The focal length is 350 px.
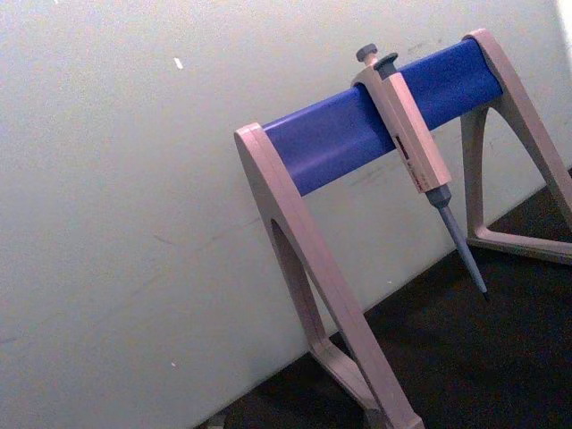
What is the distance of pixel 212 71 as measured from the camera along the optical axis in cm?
41.5

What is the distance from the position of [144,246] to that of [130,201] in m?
0.052

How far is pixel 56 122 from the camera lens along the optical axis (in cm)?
35.1

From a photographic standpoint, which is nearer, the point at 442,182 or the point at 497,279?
the point at 442,182

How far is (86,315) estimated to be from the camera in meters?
0.372

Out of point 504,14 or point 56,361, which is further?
point 504,14

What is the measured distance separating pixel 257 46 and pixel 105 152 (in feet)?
0.726

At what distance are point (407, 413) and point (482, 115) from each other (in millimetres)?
346

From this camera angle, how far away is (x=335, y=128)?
31.8 cm

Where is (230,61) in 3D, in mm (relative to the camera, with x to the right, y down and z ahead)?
(-69, -179, 423)

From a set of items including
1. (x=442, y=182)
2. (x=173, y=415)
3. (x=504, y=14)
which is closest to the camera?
(x=442, y=182)

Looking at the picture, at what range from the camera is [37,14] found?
0.342m

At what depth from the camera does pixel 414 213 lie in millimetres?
545

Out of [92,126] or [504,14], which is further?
[504,14]

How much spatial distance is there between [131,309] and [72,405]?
113 millimetres

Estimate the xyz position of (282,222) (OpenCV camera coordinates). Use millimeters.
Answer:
(-4, 11, 296)

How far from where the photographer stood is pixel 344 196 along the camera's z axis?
0.502 meters

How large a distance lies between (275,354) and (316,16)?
454 mm

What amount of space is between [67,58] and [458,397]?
506 millimetres

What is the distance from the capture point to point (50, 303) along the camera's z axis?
14.05 inches

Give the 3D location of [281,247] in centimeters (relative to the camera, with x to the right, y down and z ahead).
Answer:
(-0.6, 3.9, 36.7)

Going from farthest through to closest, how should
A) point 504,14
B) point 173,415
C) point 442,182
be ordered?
point 504,14, point 173,415, point 442,182

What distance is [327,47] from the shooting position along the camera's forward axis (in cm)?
47.9
